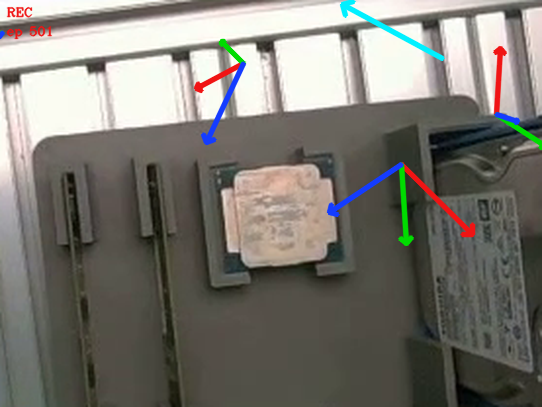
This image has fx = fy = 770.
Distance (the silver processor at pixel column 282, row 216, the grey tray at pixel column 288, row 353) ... 0.064 meters
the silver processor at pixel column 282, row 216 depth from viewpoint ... 0.344 meters
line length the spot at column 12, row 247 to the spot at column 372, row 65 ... 0.188 meters
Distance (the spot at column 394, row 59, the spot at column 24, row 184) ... 0.183 meters
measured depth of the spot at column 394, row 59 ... 0.380 meters
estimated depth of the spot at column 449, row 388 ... 0.332 meters
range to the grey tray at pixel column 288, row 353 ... 0.356 meters
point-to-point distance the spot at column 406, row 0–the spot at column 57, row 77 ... 0.169 meters
